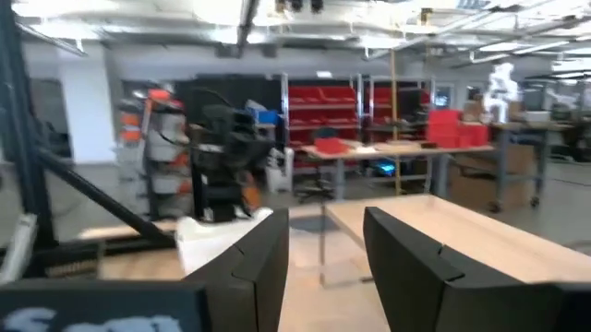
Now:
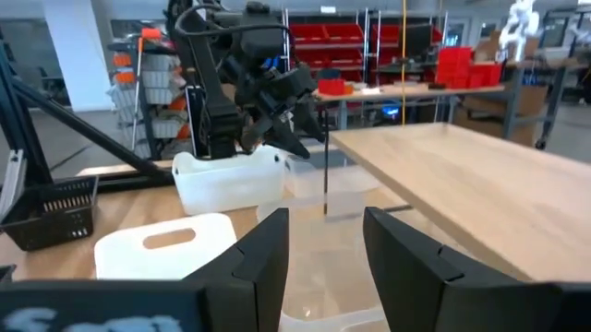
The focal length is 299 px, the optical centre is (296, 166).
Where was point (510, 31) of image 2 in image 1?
[492, 96]
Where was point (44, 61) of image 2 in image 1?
[54, 116]
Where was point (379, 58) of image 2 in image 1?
[374, 117]
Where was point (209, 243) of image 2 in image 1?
hidden
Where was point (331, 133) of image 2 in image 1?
[327, 205]
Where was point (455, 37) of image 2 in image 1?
[444, 97]
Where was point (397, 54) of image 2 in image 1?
[390, 115]
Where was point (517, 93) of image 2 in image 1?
[505, 153]
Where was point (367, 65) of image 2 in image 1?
[361, 124]
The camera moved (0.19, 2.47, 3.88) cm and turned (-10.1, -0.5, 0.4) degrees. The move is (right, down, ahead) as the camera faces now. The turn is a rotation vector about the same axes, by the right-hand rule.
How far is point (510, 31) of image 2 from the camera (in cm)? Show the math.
In image 1: (492, 96)
Lens distortion: small
Without the rotation = (492, 96) rotated by (10.1, 0.5, -0.4) degrees = (507, 35)
Disparity in y = 35 - 31 = 4 px, too small to triangulate
Depth by eye ≈ 270.9 cm
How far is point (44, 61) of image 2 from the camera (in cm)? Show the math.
In image 1: (54, 116)
Lens distortion: small
Without the rotation = (54, 116) rotated by (10.1, 0.5, -0.4) degrees = (47, 62)
Disparity in x = 47 - 44 = 3 px, too small to triangulate
Depth by eye ≈ 405.5 cm
